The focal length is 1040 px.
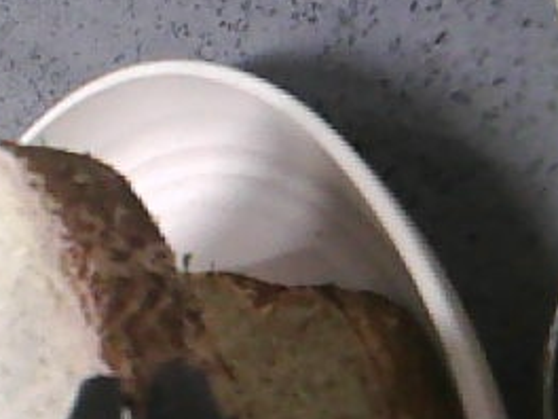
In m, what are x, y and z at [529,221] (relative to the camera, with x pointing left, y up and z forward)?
(-0.040, -0.002, 0.175)

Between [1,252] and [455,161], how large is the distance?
0.265 ft

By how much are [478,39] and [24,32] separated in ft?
0.574

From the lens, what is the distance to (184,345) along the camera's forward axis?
0.415ft

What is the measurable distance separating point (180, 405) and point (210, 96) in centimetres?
10.7

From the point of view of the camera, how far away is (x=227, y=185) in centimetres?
21.9

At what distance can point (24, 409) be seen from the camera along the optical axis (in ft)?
0.503

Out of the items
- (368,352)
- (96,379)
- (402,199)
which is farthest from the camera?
(402,199)

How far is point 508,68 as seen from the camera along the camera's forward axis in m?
0.184

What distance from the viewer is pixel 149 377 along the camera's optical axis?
0.364ft

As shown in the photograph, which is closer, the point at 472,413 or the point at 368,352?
the point at 472,413

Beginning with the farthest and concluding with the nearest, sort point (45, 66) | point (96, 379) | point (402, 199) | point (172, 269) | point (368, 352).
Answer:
point (45, 66)
point (402, 199)
point (368, 352)
point (172, 269)
point (96, 379)

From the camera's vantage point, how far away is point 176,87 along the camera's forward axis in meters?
0.208

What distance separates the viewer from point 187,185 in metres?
0.229

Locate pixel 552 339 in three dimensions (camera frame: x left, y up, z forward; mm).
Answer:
(-39, -19, 159)

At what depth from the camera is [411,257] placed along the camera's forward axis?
0.153m

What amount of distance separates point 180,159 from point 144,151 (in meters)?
0.011

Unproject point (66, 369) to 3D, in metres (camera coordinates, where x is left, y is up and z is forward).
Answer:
(0.028, -0.021, 0.138)

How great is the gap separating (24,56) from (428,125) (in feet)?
0.540

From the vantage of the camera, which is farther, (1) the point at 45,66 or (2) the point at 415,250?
(1) the point at 45,66

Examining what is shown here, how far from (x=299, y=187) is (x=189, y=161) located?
0.033 m

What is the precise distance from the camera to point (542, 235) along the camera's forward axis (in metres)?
0.173
